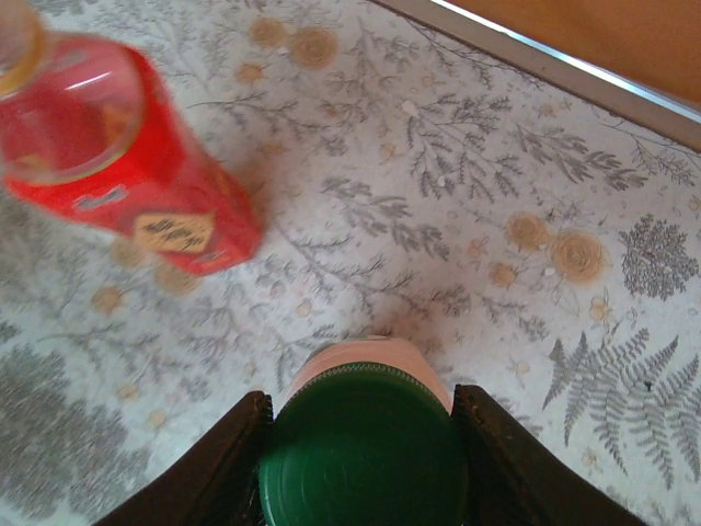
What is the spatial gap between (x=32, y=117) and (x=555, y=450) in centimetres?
33.1

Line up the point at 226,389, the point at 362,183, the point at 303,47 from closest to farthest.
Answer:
the point at 226,389 → the point at 362,183 → the point at 303,47

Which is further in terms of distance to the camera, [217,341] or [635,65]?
[635,65]

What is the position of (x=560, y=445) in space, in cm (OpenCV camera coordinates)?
(14.1, 12.1, 28.7)

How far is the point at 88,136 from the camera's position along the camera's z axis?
5.38 inches

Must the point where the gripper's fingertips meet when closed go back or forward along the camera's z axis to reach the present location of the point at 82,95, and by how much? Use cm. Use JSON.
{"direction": "forward", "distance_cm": 3.7}

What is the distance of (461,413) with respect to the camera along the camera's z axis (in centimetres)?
8.6

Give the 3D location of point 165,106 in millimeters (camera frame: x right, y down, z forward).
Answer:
(-69, -60, 158)

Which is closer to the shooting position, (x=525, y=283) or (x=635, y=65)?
(x=525, y=283)

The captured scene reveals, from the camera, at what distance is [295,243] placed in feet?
1.026

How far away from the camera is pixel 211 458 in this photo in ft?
0.211

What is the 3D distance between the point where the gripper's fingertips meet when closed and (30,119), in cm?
12.9

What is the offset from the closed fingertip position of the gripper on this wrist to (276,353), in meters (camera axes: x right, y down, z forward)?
(-0.055, 0.028, 0.203)

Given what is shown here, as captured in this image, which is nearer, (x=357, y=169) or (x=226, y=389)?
(x=226, y=389)

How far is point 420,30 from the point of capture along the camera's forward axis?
34.5 cm

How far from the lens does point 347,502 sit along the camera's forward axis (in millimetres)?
75

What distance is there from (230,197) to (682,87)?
36.4 centimetres

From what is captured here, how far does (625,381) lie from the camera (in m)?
0.295

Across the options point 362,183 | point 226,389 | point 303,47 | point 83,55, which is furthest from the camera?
point 303,47

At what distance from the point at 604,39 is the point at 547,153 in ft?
0.352

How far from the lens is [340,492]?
0.076 meters

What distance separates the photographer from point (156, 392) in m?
0.294

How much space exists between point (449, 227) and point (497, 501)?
0.257 m

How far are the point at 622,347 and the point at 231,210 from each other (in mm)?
281

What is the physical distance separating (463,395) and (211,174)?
0.171m

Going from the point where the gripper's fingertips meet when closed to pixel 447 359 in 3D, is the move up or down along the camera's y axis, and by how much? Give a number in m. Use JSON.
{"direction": "down", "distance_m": 0.033}

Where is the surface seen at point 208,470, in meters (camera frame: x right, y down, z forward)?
(-0.021, 0.030, 0.062)
